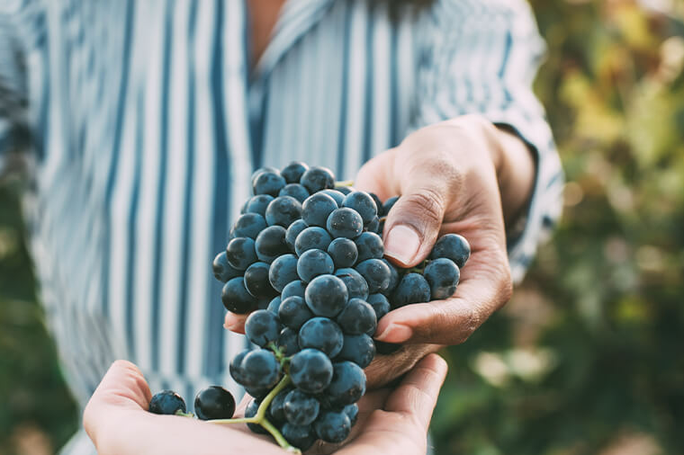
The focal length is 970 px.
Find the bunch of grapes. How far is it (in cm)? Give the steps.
Location: (310, 302)
Edges: (263, 432), (352, 189)
Size in pixels = sqrt((352 - 263)**2 + (432 - 189)**2) = 259 px
Actual size ~ 15.0 cm
Depth = focal length * actual size / size in pixels = 970 * 15.0 / 259 = 56.2 cm
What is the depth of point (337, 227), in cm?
56.6
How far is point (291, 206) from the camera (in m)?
0.603
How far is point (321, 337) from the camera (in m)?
0.530
